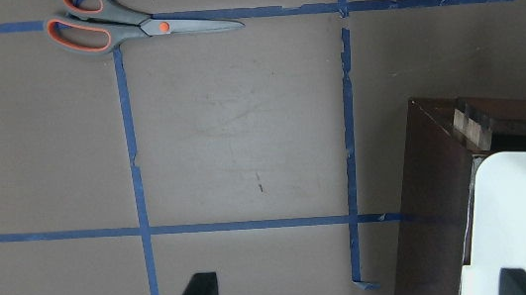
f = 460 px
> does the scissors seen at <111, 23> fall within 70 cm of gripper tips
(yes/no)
yes
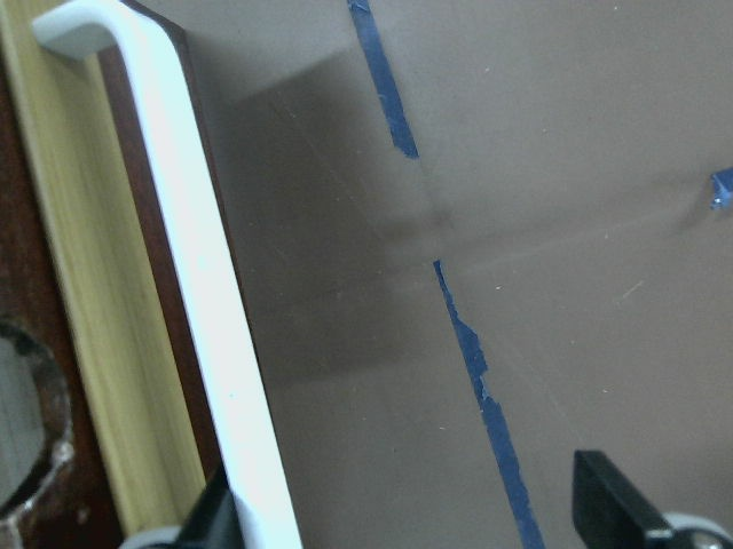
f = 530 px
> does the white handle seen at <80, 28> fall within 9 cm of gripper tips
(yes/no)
no
